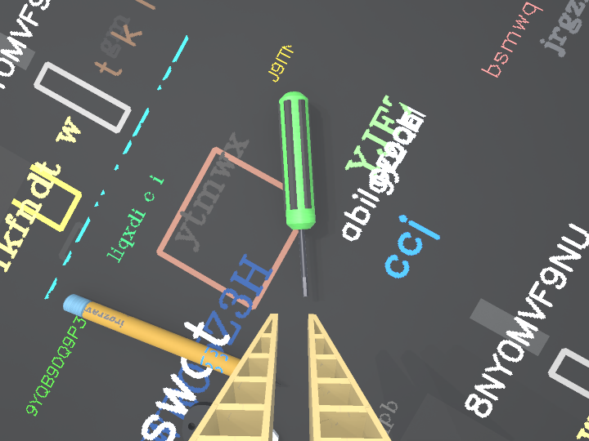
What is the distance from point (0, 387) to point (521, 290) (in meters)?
0.289

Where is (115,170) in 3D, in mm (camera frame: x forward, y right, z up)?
(212, -99, 28)

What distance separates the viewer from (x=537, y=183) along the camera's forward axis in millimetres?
194

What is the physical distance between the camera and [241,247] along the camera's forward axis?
0.206 meters

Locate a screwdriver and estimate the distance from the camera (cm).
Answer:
(298, 170), 18.9 cm

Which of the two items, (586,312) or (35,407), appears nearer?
(586,312)

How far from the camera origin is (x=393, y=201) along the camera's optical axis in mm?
200

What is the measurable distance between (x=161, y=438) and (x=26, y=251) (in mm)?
129

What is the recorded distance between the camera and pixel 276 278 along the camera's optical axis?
0.204 metres

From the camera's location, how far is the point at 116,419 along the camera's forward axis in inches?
8.29

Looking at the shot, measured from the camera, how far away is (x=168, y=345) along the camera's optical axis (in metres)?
0.199

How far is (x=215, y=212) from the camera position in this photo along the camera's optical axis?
0.207m

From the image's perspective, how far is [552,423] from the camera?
0.632 feet

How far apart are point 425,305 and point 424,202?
0.053 m

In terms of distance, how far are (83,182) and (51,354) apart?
98 millimetres

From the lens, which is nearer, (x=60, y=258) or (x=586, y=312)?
(x=586, y=312)

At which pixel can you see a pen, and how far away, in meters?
[151,334], 0.200 meters

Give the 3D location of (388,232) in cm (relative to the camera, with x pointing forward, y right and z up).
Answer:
(20.0, 4.9, -0.6)
